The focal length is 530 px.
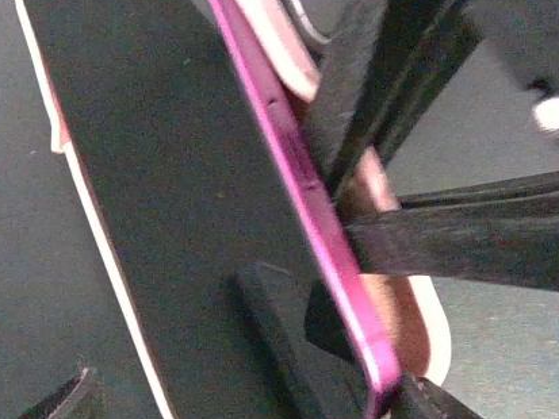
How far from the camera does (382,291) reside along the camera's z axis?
0.327 ft

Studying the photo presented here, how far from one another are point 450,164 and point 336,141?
0.304 ft

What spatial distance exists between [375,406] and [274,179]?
0.143 ft

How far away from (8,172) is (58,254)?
31 mm

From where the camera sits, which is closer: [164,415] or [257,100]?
[257,100]

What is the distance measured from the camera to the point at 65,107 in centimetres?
14.8

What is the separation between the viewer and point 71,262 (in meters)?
0.15

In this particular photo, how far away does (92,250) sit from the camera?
0.15 m

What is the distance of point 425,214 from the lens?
0.08 m

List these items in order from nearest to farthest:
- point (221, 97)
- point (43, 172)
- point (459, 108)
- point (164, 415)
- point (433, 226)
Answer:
point (433, 226), point (221, 97), point (164, 415), point (43, 172), point (459, 108)

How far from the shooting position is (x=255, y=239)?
0.339 feet

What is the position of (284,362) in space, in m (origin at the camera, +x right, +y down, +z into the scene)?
(0.001, 0.030, 0.104)

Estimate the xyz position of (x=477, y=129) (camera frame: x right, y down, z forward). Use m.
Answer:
(0.064, -0.026, 0.178)

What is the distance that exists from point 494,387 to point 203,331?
8.7 cm

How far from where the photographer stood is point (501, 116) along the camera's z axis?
0.18 m

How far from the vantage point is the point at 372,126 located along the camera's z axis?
0.09m

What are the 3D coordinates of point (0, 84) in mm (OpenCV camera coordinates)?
(-90, -41, 167)

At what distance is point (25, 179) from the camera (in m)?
0.16

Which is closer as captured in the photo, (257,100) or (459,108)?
(257,100)

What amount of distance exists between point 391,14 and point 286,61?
0.03m

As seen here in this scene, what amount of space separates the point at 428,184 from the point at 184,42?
94mm

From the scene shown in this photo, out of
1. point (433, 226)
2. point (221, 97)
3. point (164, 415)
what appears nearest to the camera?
point (433, 226)

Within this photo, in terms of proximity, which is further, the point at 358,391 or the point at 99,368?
the point at 99,368
